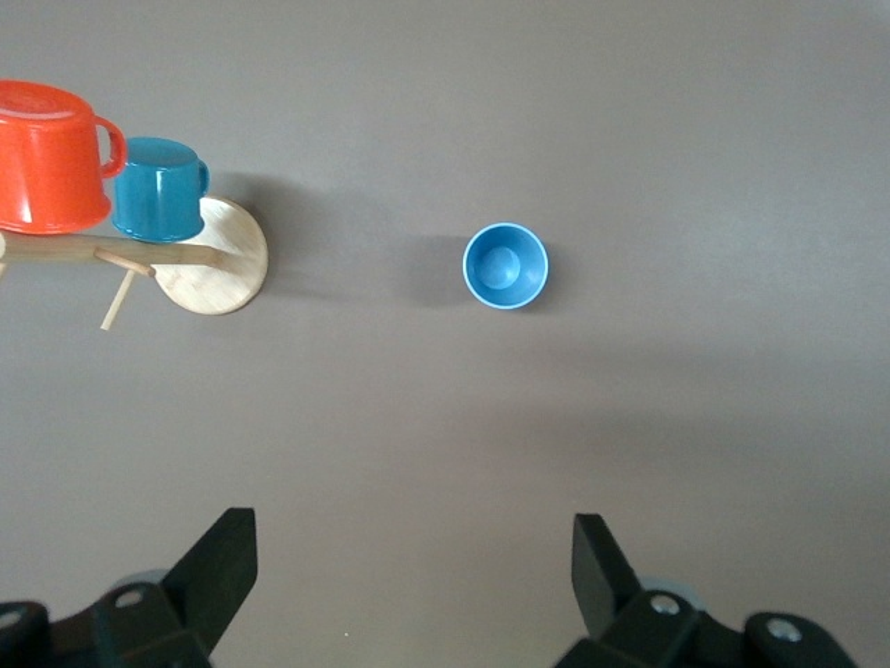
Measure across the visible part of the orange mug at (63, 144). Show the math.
True span: about 8.6 cm
Opposite edges: (63, 91), (63, 233)
Span in pixels = 233 - 91 = 142 px
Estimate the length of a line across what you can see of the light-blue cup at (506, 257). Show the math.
True span: about 8.4 cm
Opposite edges: (506, 223), (506, 308)
Span in pixels = 308 - 223 = 85 px
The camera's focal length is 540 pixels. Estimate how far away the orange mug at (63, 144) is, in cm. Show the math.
Distance from the camera = focal length * true span / span in pixels = 540 * 8.6 / 142 = 32.7 cm
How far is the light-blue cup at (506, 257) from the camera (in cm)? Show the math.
Distance from the camera = focal length * true span / span in pixels = 540 * 8.4 / 85 = 53.4 cm
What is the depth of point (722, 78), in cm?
57.1
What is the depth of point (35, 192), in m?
0.324
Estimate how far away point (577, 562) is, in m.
0.148
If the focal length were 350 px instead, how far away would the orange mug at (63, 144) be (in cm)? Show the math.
Distance from the camera = focal length * true span / span in pixels = 350 * 8.6 / 142 = 21.2 cm
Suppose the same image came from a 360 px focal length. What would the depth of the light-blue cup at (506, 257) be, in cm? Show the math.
Distance from the camera = focal length * true span / span in pixels = 360 * 8.4 / 85 = 35.6 cm
